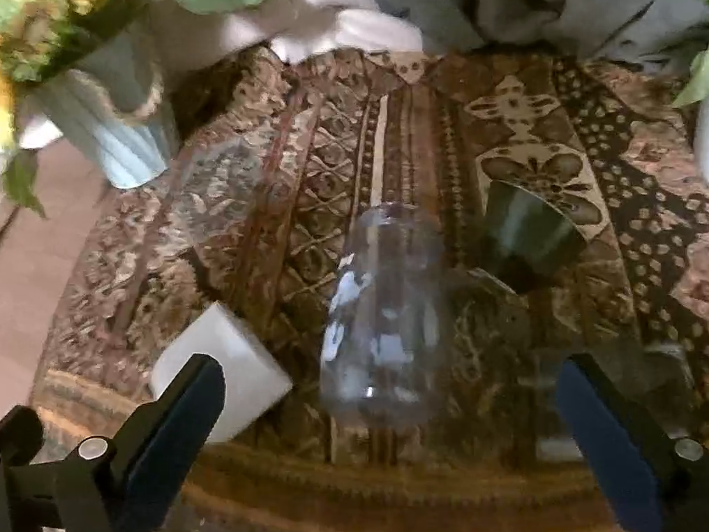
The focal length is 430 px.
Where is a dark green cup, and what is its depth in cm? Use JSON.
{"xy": [530, 238], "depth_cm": 25.1}
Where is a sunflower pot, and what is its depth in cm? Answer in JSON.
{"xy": [108, 105], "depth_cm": 30.3}
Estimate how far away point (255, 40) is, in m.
0.423
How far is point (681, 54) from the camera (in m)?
0.342
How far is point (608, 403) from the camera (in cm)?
8.2
